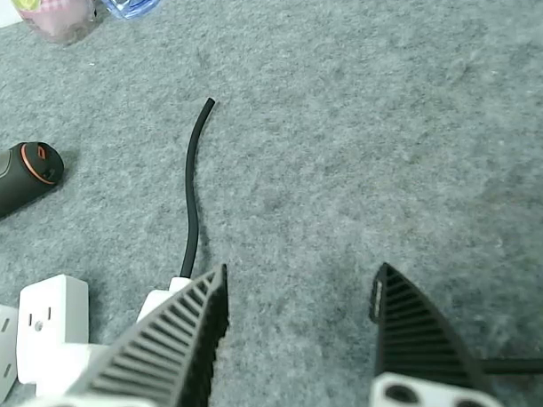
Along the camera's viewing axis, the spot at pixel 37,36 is 423 millimetres out.
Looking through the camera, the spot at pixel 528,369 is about 139 millimetres away.
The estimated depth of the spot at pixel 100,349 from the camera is 178 millimetres.
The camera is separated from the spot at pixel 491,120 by 194 millimetres.
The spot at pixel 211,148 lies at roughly 251 millimetres from the camera.
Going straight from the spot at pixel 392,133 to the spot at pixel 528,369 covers 120 millimetres.
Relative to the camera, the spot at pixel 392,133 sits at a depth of 210 millimetres.
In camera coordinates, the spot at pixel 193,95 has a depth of 284 millimetres.
